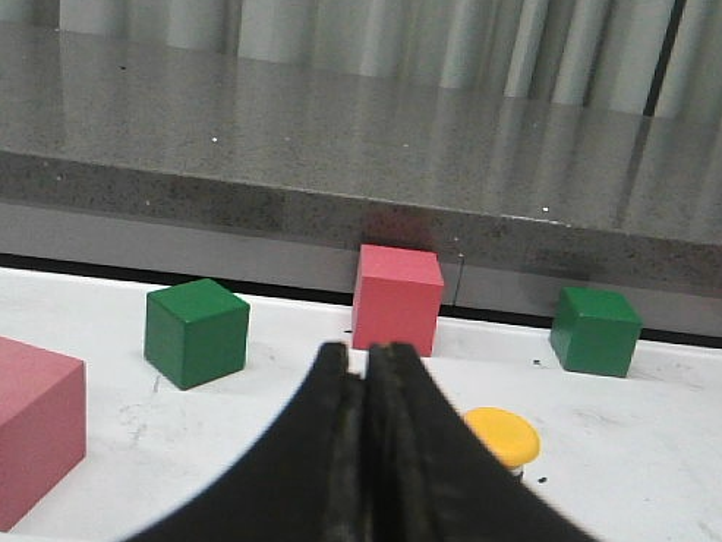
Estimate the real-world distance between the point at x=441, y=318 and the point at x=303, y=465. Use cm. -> 52.5 cm
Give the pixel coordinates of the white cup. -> This image doesn't seem to have a white cup in it.
